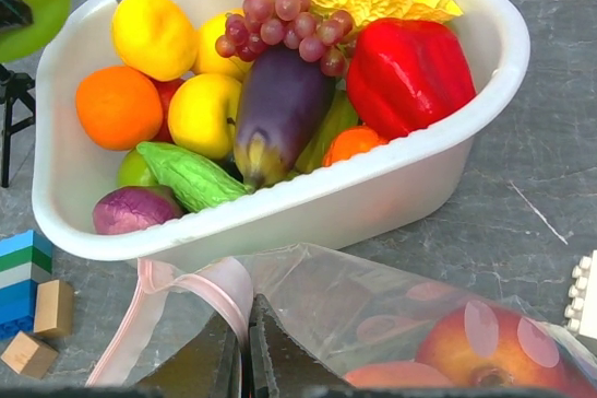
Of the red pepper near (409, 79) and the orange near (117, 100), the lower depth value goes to the red pepper.
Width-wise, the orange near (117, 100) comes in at 7.1 centimetres.
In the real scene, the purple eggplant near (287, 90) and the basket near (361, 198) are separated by 10.5 centimetres, point to point.
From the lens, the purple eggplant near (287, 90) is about 35.2 centimetres away.
